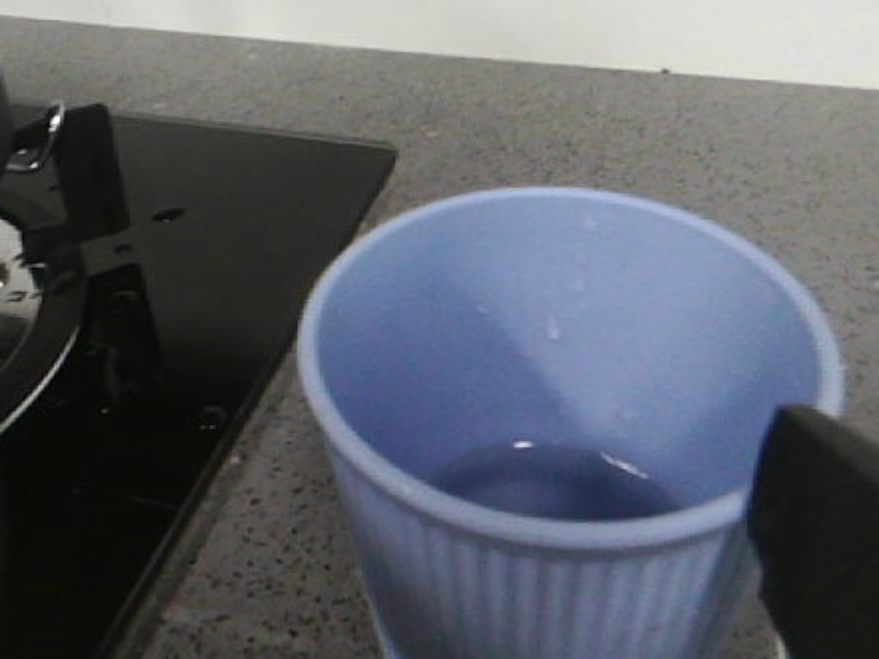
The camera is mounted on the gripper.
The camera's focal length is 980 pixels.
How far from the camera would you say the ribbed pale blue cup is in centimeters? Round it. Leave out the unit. 19
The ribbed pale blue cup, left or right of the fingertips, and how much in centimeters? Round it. right: 4
